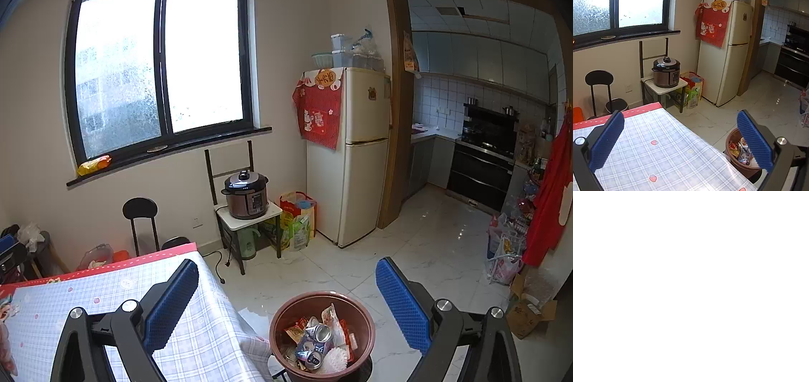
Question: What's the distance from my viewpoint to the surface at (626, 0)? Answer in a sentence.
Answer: That's 109.9cm.

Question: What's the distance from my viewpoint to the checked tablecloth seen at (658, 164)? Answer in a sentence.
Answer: That's 45.8cm.

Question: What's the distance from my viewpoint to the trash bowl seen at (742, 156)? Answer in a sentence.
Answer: That's 59.4cm.

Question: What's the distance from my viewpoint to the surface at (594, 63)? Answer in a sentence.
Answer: That's 108.9cm.

